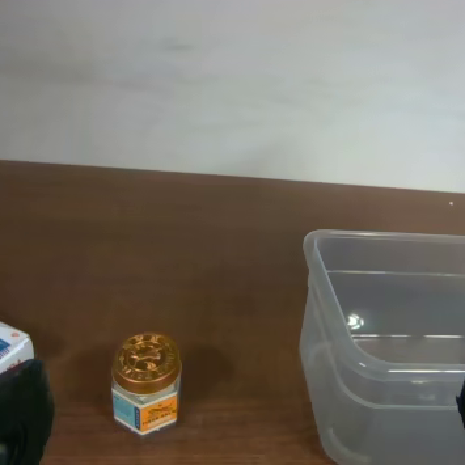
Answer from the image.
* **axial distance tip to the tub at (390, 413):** 3.6 inches.
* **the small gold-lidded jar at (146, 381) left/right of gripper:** Left.
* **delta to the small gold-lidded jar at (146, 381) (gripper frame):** Left 2.5 inches, down 4.3 inches, forward 4.1 inches.
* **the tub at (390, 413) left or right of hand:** Right.
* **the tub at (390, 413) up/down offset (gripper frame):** Down 4.6 inches.
